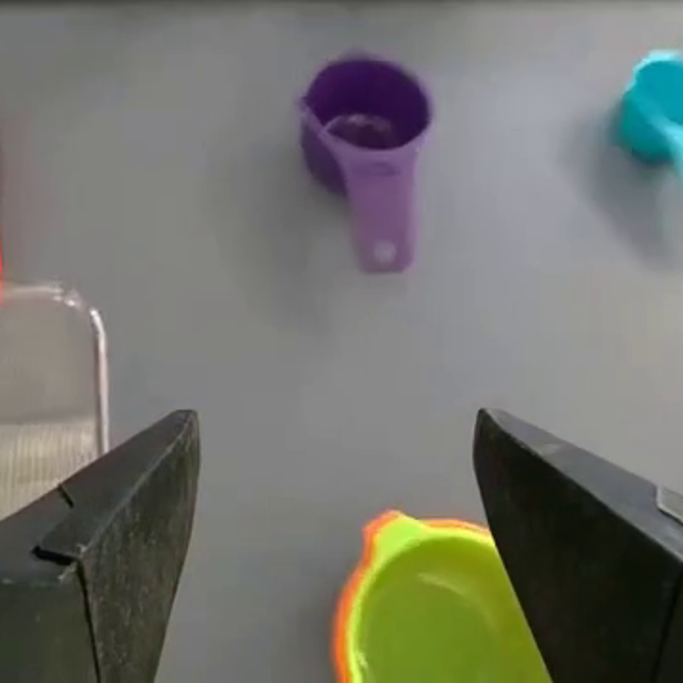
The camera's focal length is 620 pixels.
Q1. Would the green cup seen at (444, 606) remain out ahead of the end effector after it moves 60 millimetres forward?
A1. Yes

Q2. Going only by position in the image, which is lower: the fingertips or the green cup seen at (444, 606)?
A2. The green cup seen at (444, 606)

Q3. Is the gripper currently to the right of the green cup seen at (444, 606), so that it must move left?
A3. No

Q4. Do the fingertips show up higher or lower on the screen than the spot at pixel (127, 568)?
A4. Higher

